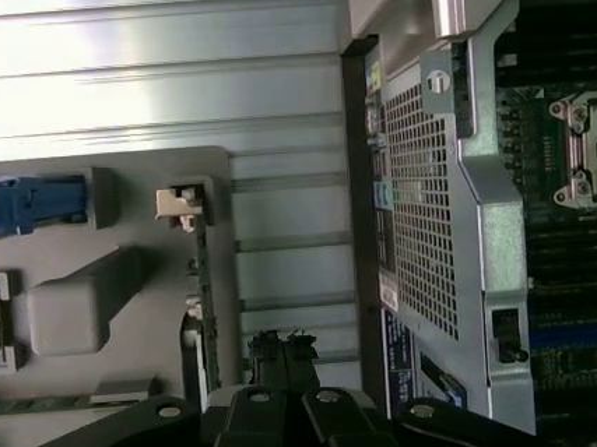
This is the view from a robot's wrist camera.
- How far away from the viewer does the gpu @ (x=200, y=288) sit? Reply in plain English.
- About 280 mm from the camera.
- Check which of the surface at (x=562, y=320) and the grey parts holder @ (x=84, y=273) is farther from the camera. Reply in plain English.
- The surface at (x=562, y=320) lies farther out.
- How far is it from the gpu @ (x=200, y=288) over to the grey parts holder @ (x=84, y=273)? Reply in plain English.
- About 64 mm, straight-line.
